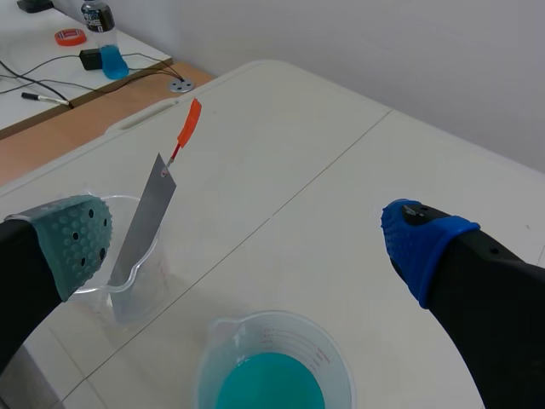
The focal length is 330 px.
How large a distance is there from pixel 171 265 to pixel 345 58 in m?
0.561

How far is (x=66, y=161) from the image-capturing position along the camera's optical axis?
0.429m

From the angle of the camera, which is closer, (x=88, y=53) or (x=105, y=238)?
(x=105, y=238)

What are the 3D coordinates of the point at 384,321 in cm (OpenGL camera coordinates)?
(10.3, -11.4, -31.8)

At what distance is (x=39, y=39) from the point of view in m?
1.072

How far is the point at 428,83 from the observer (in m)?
0.611

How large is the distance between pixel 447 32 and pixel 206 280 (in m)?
0.546

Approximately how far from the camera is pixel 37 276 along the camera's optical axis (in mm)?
81

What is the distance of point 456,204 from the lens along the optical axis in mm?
417

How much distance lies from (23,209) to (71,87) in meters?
0.676

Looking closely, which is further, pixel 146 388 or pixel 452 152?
pixel 452 152

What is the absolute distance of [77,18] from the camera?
48.56 inches

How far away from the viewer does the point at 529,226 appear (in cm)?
39.9

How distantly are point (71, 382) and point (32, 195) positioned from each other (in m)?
0.232

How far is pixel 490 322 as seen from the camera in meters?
0.071

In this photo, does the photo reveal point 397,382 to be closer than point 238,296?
Yes

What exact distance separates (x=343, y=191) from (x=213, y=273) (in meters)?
0.192

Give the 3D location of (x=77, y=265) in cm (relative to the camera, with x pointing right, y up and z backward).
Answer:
(-5.7, -1.8, -9.4)

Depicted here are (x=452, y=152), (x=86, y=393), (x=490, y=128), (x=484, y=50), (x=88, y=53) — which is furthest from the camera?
(x=88, y=53)

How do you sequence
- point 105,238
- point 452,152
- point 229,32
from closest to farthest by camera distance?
point 105,238 → point 452,152 → point 229,32

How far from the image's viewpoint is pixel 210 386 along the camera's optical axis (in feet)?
0.750

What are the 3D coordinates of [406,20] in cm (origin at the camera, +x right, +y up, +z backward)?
(22.5, 31.7, -57.4)

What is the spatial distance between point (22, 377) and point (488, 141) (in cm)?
72.4
